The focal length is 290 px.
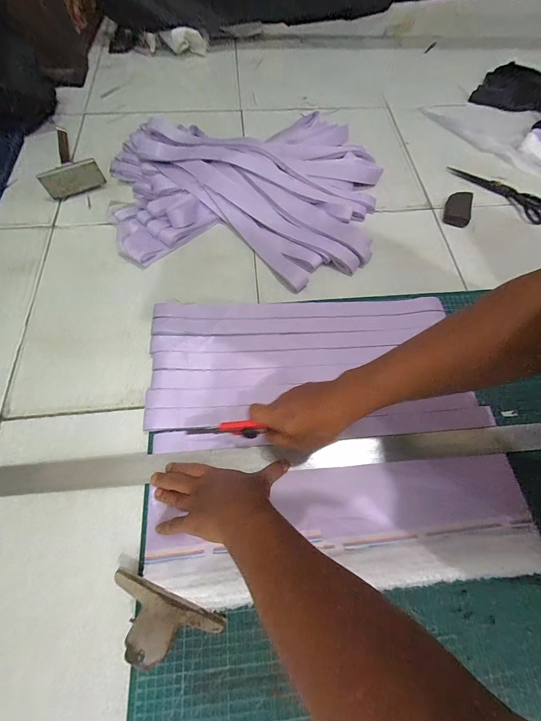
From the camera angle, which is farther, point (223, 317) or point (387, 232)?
point (387, 232)

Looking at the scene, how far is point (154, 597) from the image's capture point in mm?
334

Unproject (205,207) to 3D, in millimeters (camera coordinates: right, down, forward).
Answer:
(-127, -301, 594)

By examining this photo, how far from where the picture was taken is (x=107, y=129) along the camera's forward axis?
755 mm

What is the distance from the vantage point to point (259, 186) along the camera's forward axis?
0.587 meters

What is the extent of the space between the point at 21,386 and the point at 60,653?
35.3 cm

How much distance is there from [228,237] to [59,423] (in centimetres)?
43.4

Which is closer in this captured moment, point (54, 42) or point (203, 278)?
point (203, 278)

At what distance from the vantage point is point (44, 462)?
410 millimetres

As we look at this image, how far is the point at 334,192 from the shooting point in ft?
2.022

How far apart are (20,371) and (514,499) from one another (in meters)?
0.751

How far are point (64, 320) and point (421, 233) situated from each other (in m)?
0.701

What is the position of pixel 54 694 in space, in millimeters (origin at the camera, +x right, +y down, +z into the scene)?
(-232, 362, 311)

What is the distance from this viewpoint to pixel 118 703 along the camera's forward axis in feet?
1.023

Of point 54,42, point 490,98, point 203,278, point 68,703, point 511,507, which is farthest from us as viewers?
point 490,98

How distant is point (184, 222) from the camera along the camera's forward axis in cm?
58.1

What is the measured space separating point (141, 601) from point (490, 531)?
435 mm

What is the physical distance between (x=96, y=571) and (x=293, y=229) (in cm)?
62.4

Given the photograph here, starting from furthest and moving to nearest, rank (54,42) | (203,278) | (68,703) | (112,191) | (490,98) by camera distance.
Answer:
(490,98) → (54,42) → (112,191) → (203,278) → (68,703)

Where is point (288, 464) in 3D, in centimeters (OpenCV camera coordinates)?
(2.5, 14.6, 40.1)

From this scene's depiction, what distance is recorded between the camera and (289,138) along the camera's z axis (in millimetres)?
656

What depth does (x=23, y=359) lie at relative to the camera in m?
0.480

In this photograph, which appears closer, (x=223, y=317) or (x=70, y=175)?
(x=223, y=317)
